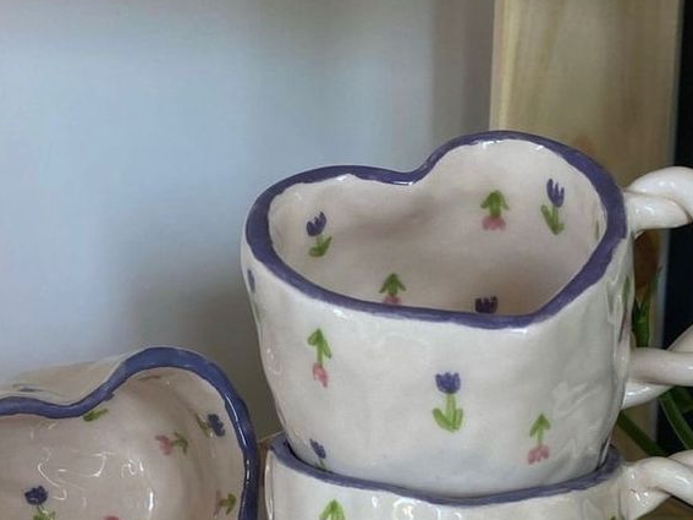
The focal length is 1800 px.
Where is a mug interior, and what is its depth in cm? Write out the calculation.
Position in the image: (451, 225)
Opposite edges: (270, 237), (622, 215)
Span in pixels = √((622 - 270)² + (237 - 215)²) = 353 px
Physical span ≈ 9.3 cm
Depth = focal length · physical span / span in pixels = 1800 · 9.3 / 353 = 47.4 cm
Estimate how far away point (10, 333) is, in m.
0.631
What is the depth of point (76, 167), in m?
0.623
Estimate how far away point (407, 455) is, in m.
0.419
